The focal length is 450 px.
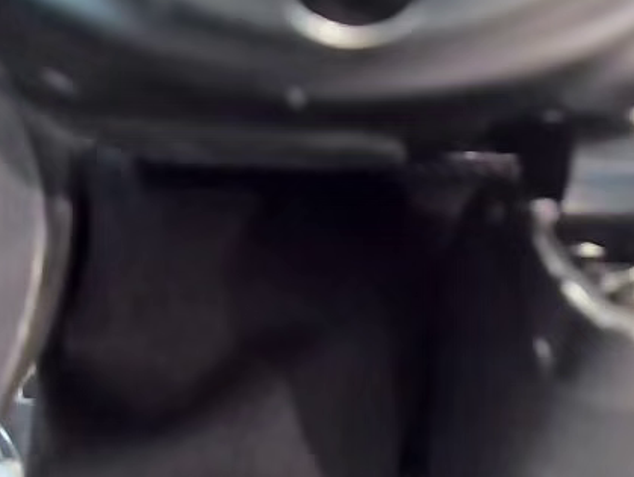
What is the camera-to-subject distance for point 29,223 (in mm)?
76

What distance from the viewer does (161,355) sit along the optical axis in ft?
0.275

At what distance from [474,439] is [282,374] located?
0.034 metres

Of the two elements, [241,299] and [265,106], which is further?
[241,299]

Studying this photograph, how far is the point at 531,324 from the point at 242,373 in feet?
0.165

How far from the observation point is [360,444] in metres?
0.078

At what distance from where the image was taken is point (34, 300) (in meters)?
0.081

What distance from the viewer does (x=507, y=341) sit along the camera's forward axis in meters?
0.057

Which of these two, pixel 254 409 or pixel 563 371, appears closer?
pixel 563 371

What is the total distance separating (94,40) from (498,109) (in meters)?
0.047

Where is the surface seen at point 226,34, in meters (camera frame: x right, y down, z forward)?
(-0.010, -0.022, 0.049)

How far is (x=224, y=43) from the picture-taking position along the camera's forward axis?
5.0 centimetres

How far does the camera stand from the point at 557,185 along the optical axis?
0.052 metres

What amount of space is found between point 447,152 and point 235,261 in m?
0.043

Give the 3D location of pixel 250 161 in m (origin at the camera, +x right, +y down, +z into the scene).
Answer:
(-0.010, -0.012, 0.070)

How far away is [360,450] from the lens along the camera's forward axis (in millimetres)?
78

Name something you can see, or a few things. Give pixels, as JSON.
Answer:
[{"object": "black cloth", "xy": [224, 373]}]
